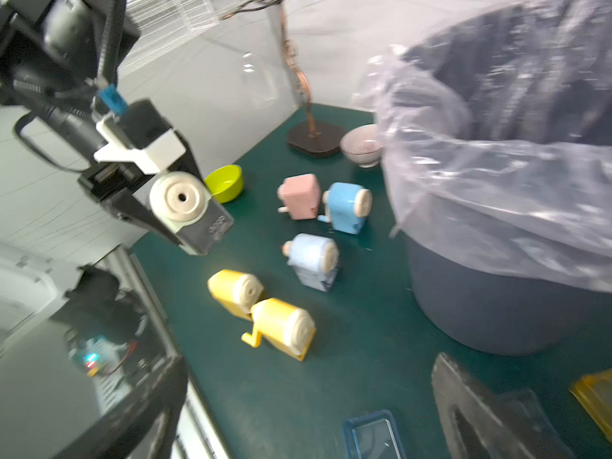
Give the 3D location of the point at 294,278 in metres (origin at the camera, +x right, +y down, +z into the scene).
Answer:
(-0.019, 0.082, 0.471)

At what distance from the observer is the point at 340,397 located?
1.102 feet

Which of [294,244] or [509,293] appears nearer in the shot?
[509,293]

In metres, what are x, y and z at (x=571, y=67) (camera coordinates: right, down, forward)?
(0.237, -0.135, 0.225)

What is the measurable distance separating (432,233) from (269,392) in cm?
30.9

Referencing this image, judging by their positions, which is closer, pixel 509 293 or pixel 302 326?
pixel 509 293

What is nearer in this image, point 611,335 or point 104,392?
point 611,335

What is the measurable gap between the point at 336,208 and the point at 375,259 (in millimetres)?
106

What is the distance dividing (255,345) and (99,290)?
0.27m

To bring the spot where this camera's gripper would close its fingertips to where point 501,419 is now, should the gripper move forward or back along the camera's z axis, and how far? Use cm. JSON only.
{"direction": "back", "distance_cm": 2.8}

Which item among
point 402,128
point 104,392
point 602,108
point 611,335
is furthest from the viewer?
point 104,392

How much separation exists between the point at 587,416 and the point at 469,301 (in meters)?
0.17

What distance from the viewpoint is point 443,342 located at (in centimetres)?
33.8

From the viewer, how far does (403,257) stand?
1.419 ft

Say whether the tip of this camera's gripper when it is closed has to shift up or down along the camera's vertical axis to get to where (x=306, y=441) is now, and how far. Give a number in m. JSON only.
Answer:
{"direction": "down", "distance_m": 0.192}

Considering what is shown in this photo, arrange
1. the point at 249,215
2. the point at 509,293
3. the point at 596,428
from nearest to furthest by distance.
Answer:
1. the point at 509,293
2. the point at 596,428
3. the point at 249,215

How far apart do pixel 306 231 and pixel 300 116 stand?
0.51 metres

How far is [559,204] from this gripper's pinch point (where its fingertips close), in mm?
129

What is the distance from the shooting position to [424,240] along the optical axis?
0.20 m

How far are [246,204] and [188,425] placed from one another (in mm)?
433

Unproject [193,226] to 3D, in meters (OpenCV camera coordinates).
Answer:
(-0.116, -0.003, 0.268)

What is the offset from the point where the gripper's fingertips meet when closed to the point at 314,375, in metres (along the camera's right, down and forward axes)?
(0.011, 0.140, 0.264)

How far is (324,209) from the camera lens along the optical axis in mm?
560

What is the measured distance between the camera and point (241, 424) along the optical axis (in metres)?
0.35

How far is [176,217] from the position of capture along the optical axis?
0.834 ft

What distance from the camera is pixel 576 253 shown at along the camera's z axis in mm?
128

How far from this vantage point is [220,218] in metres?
0.29
